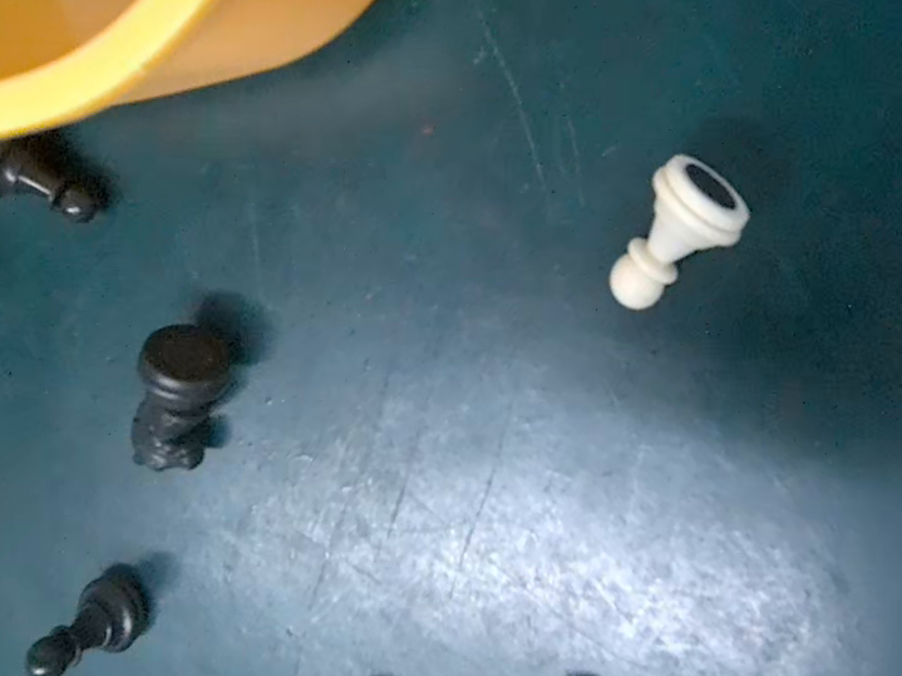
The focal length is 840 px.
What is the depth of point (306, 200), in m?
0.169
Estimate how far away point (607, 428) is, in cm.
15.4
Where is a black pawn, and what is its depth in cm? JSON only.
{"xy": [37, 174], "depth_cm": 17.6}
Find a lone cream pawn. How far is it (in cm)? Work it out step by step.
Location: (675, 226)
Edges: (652, 307), (713, 169)
Size in pixels = sqrt((713 - 652)**2 + (307 - 169)**2) = 151 px
Actual size ~ 2.4 cm
Distance from the camera = focal length * actual size / size in pixels = 840 * 2.4 / 151 = 13.4 cm
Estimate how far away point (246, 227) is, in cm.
17.4
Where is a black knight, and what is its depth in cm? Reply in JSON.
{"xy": [176, 396], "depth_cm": 16.5}
